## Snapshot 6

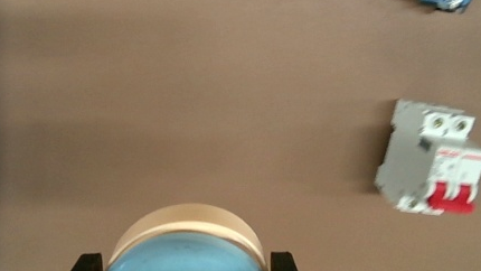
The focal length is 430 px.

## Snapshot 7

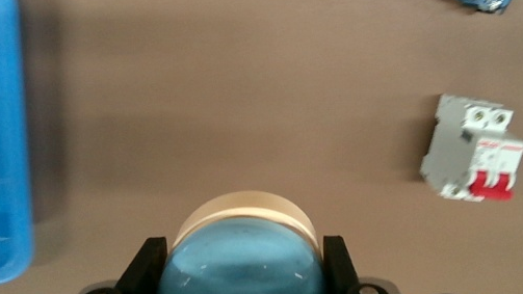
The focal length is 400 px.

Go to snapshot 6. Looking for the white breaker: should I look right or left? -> Right.
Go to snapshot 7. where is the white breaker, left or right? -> Right.
